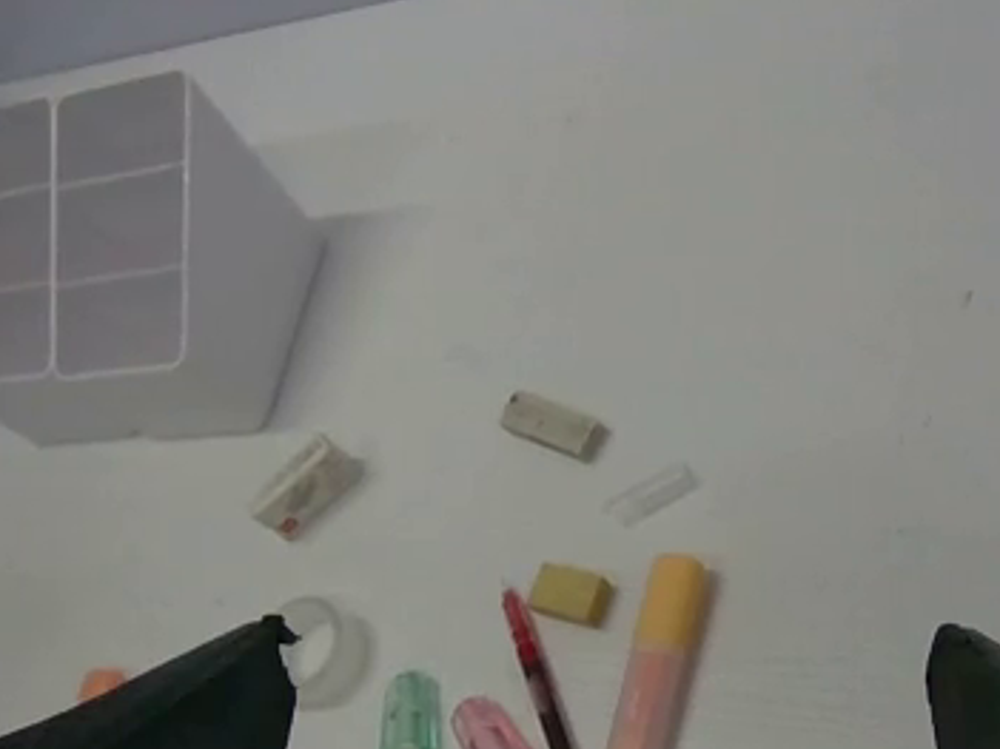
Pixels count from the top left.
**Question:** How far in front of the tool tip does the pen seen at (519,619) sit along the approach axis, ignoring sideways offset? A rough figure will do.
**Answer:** 21 cm

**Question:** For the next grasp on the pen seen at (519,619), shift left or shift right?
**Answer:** left

